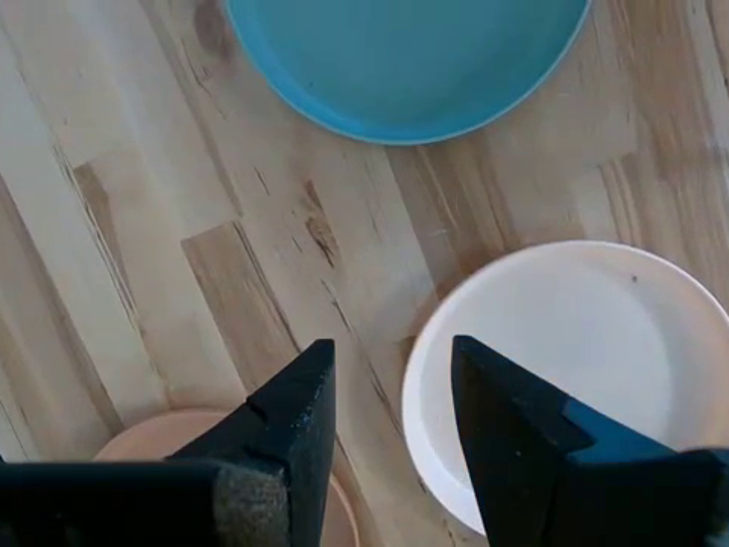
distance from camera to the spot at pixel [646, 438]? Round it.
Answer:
~7 centimeters.
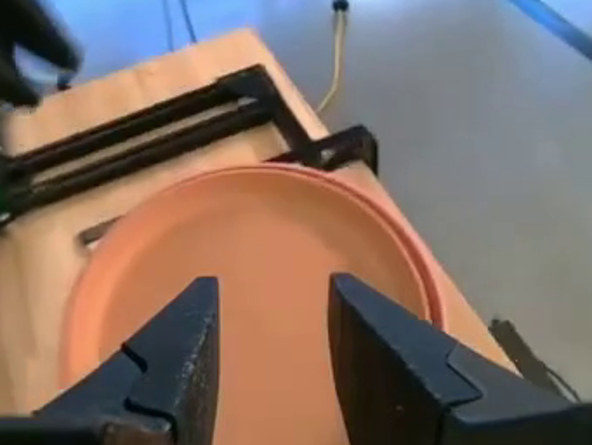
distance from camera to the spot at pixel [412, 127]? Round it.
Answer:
~183 centimeters.
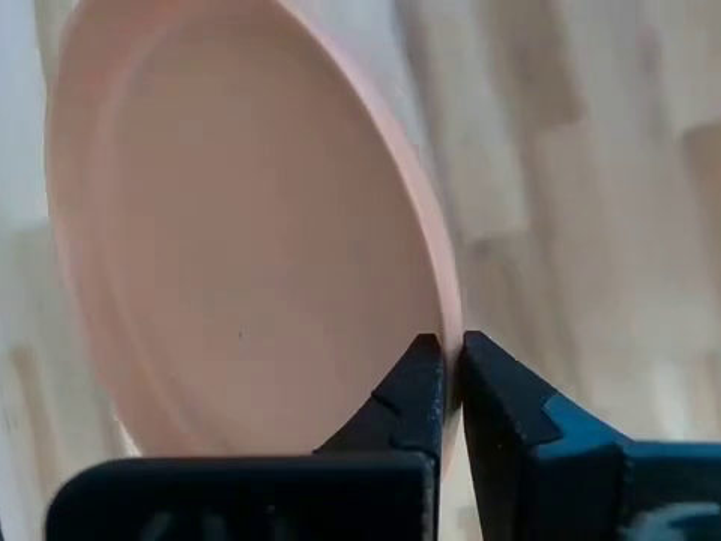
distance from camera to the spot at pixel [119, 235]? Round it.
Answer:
~20 centimeters.
